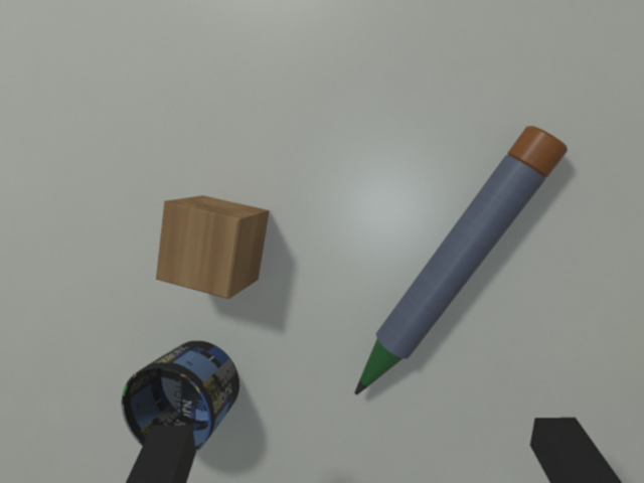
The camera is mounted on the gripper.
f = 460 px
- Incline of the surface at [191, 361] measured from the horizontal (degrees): 88°
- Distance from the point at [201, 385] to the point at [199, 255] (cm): 6 cm
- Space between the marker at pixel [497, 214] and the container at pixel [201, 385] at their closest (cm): 6 cm
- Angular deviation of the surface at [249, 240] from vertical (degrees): 0°
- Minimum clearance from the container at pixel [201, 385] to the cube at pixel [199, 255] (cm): 4 cm
